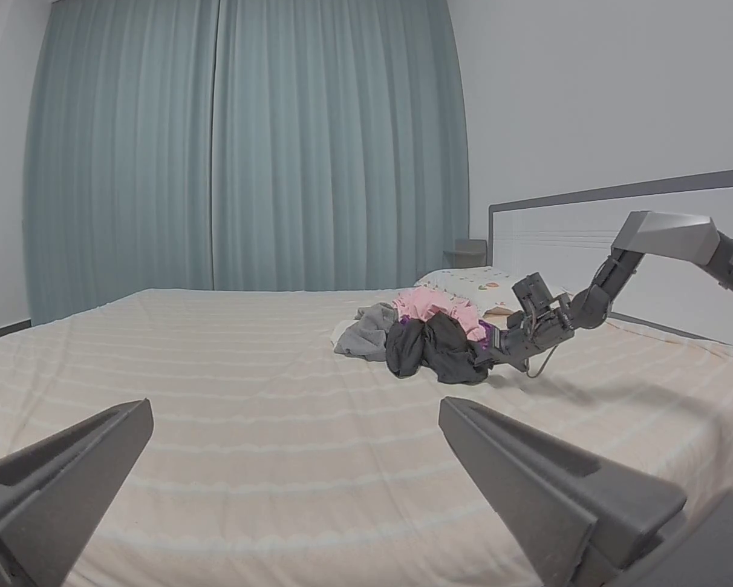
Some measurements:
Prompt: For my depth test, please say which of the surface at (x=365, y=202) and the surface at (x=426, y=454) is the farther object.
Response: surface at (x=365, y=202)

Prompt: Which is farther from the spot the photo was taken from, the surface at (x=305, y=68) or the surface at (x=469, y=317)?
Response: surface at (x=305, y=68)

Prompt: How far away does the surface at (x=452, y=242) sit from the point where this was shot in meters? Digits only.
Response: 2.11

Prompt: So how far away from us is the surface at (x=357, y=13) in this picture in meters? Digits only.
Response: 1.68

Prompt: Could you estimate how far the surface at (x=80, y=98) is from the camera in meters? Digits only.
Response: 1.38

